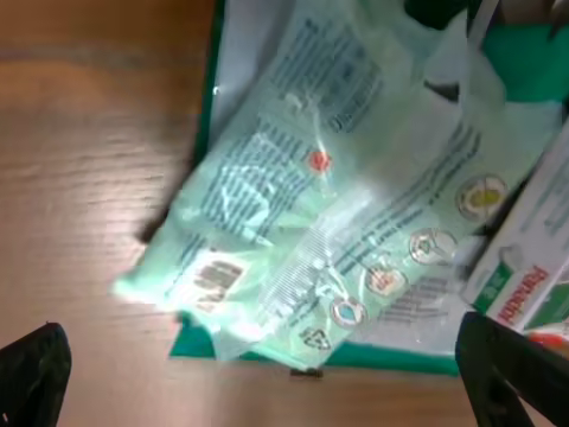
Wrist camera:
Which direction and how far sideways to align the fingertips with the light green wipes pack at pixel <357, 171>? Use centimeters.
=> 2.8 cm right.
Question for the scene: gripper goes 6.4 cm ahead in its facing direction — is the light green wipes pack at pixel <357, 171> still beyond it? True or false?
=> False.
